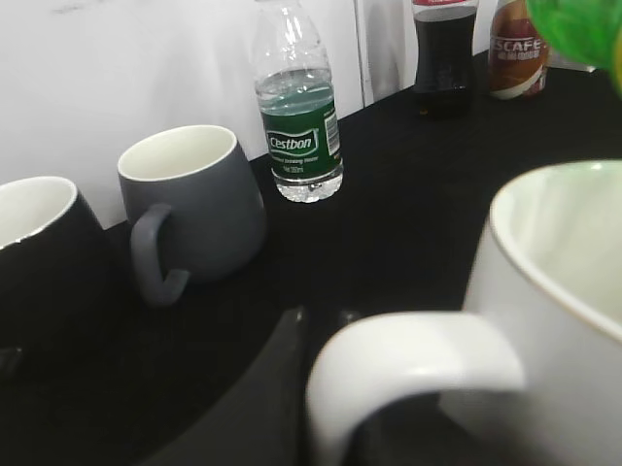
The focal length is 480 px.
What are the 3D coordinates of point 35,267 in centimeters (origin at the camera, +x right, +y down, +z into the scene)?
(-13.8, 2.5, 24.3)

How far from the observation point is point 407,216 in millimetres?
337

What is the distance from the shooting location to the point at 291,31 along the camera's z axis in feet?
1.048

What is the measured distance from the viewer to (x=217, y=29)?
1.324ft

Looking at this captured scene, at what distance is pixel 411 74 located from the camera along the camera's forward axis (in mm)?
538

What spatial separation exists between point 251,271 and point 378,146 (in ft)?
0.615

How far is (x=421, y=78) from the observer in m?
0.449

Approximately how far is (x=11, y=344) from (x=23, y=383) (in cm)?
2.9

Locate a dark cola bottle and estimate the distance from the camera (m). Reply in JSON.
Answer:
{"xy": [441, 53], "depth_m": 0.423}

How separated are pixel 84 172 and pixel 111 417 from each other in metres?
0.217

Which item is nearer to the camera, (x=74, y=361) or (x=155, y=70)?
(x=74, y=361)

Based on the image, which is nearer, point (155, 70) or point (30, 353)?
point (30, 353)

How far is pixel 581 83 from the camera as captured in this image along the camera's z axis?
0.479 meters

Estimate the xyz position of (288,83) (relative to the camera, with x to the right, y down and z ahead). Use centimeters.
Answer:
(-1.6, -9.2, 32.6)

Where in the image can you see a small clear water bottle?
[299,107]

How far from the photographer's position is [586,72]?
1.631 ft

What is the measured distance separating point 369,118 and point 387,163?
100 millimetres

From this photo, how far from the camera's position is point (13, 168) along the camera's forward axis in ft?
1.155

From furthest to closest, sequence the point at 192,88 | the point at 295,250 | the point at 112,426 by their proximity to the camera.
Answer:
the point at 192,88
the point at 295,250
the point at 112,426
